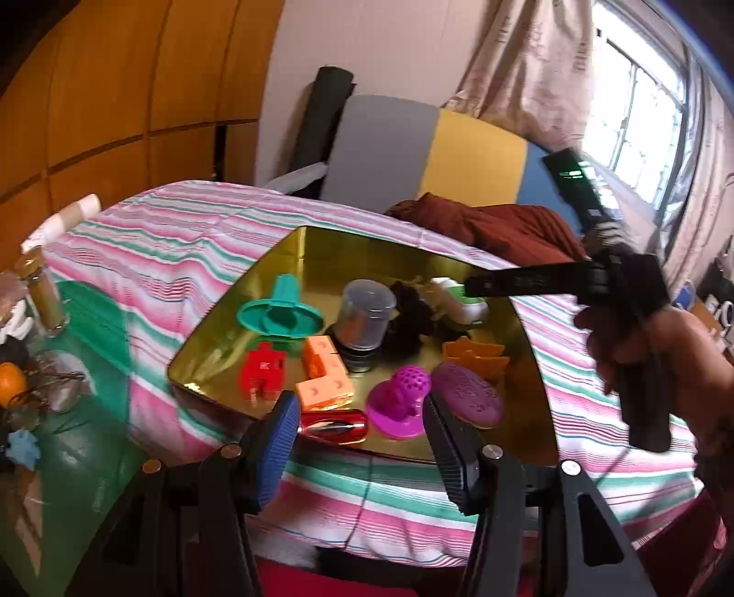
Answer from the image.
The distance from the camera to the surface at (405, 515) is 158 millimeters.
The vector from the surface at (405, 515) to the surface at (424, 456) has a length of 50 millimeters.
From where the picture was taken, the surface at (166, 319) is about 246 millimeters away.
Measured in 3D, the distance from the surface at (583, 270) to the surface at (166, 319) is 352 millimeters.
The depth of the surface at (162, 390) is 186 millimeters.
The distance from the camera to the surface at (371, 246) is 356 millimeters.
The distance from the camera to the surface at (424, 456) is 194 millimeters.
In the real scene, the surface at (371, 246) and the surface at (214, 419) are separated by 277 millimeters, point to point.
